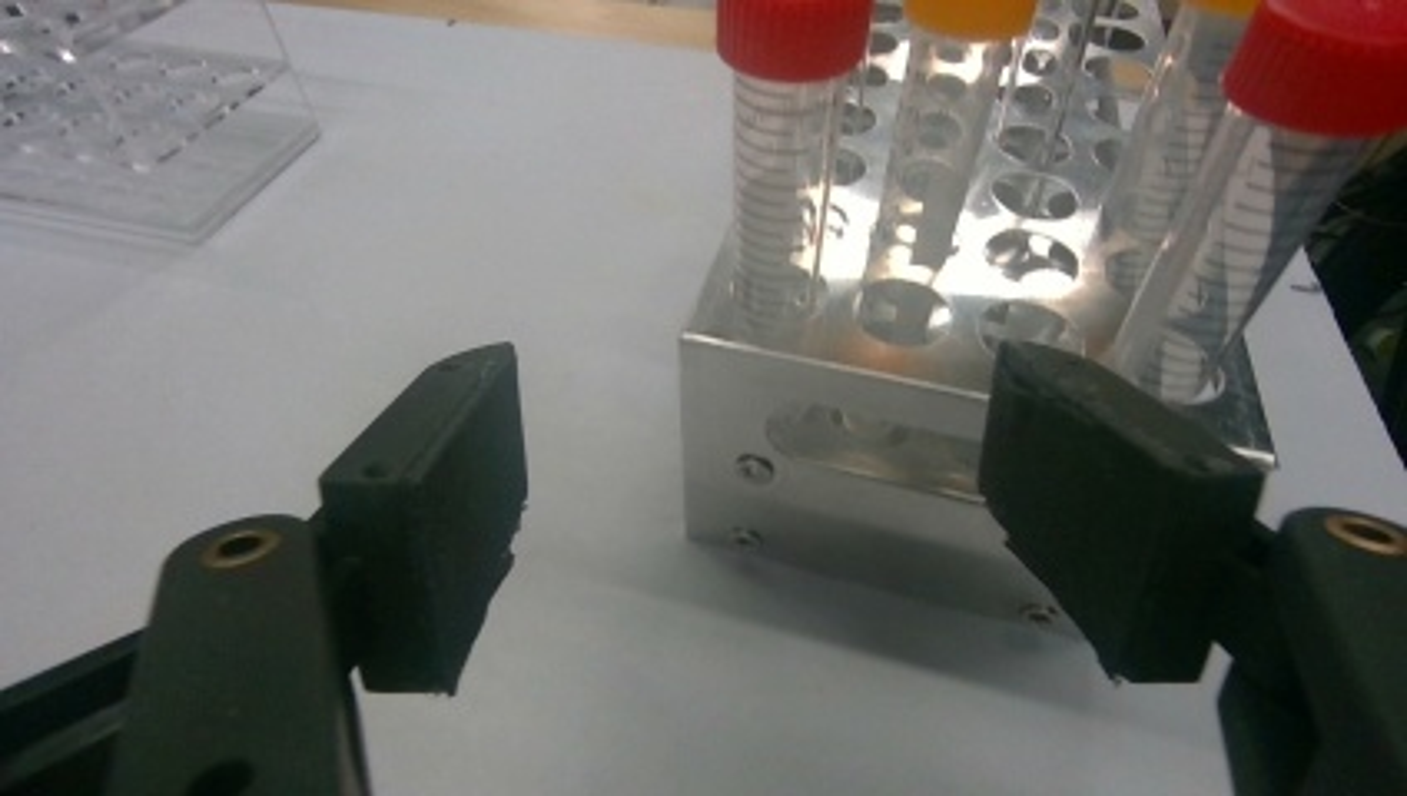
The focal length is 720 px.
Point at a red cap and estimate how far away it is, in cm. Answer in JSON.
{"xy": [788, 41], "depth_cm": 10.4}
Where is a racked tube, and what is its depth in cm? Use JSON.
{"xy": [1315, 74], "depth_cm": 8.3}
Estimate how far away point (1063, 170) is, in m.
0.17
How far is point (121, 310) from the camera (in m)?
0.24
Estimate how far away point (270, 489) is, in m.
0.20
